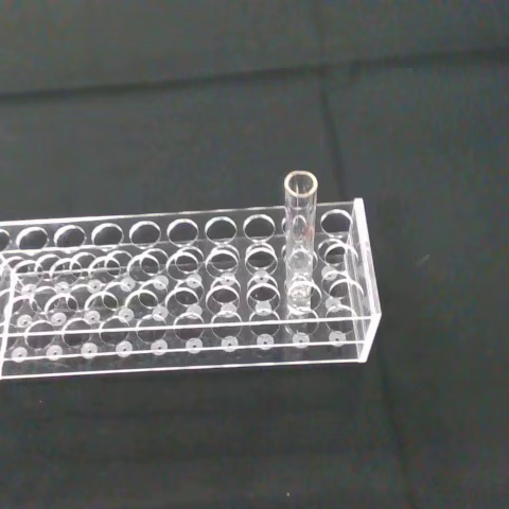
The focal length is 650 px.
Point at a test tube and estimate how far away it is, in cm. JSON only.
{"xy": [299, 182], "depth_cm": 32.4}
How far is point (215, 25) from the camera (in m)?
0.597
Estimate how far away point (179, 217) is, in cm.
40.7
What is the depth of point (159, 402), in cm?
41.9
